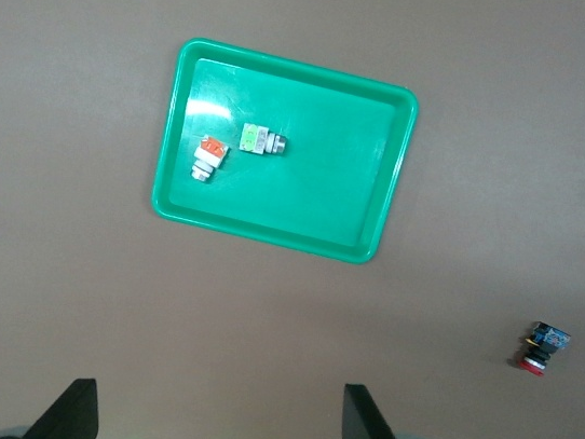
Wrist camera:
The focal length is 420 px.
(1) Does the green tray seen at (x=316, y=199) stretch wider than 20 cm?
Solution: yes
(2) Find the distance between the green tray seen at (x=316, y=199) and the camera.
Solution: about 62.4 cm
